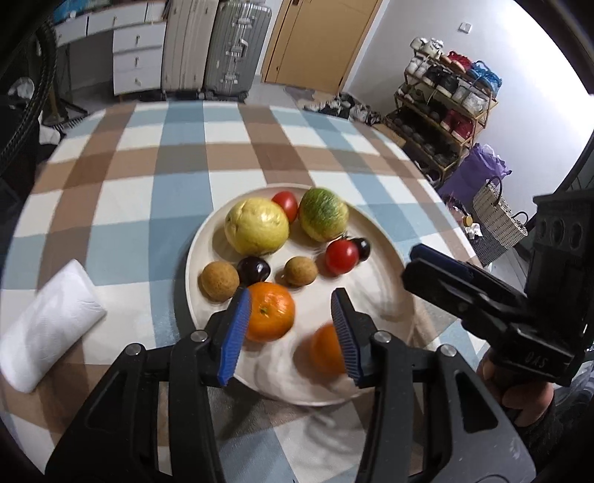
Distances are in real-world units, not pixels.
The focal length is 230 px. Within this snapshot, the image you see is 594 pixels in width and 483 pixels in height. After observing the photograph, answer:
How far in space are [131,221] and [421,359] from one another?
252 millimetres

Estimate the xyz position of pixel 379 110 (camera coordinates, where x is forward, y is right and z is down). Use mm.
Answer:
(2047, 941, -1318)

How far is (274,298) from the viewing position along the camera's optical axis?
0.148 m

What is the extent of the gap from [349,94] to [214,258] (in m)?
2.720

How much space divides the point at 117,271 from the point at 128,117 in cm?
31.1

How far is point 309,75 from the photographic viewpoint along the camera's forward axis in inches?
84.09

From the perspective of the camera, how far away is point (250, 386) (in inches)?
4.68

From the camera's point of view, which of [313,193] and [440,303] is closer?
[440,303]

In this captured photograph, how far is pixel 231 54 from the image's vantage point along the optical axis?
1.215 m

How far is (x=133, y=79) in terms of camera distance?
107.8 centimetres

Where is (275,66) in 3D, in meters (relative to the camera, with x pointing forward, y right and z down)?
(1.946, -0.168, -1.782)

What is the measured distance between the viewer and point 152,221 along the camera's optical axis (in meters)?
0.199

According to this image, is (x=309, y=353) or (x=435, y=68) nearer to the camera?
(x=309, y=353)

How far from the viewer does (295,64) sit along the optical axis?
1.987 m

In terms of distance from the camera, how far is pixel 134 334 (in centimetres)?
13.5

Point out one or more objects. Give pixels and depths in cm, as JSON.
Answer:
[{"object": "plate", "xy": [375, 238], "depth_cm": 24.6}]

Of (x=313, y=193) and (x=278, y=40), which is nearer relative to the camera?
(x=313, y=193)

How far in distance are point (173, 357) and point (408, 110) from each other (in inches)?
83.16
